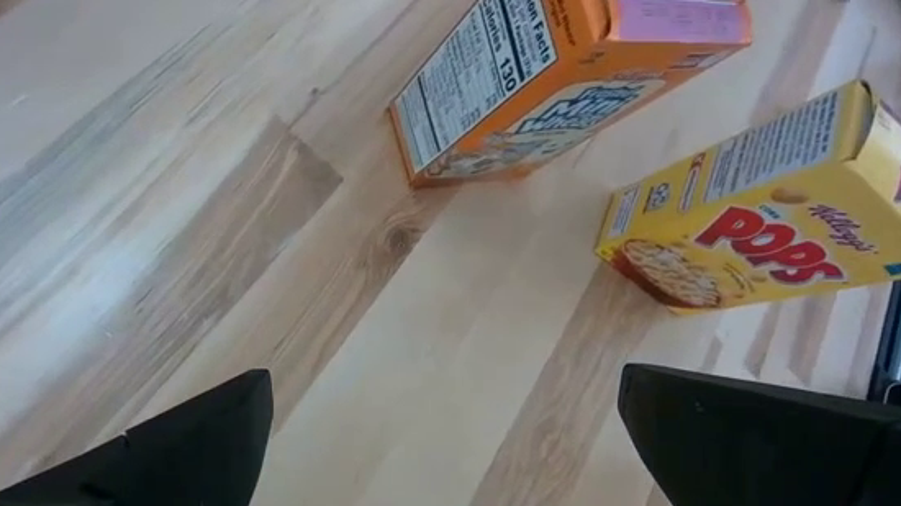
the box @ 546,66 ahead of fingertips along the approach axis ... 3.4 in
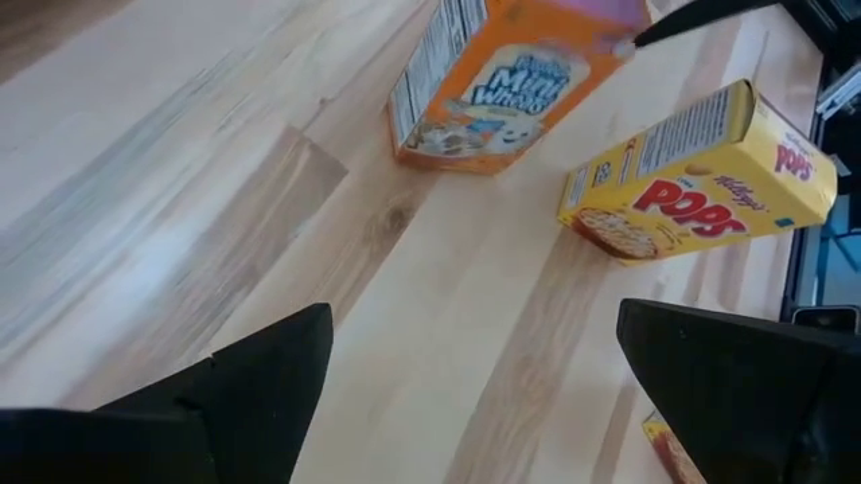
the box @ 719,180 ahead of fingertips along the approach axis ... 4.5 in
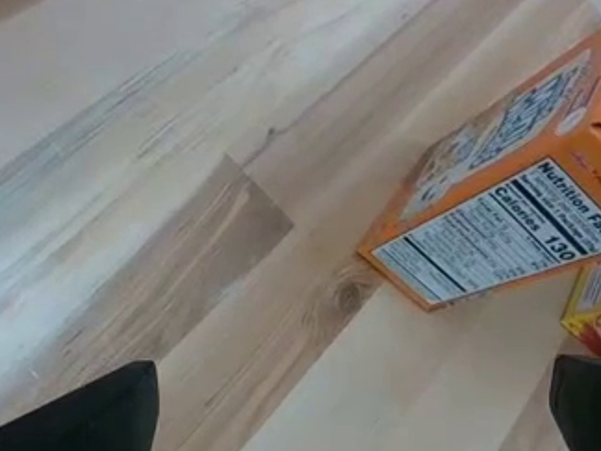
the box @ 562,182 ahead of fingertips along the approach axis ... 2.8 in
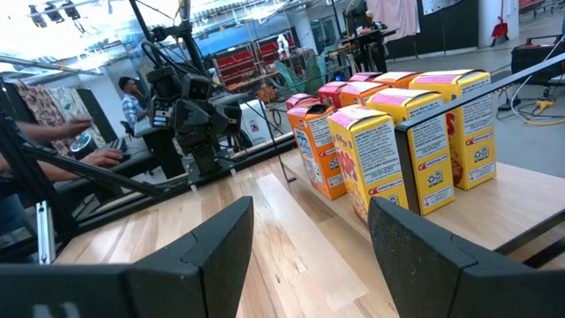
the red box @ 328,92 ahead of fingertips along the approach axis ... 14.5 in
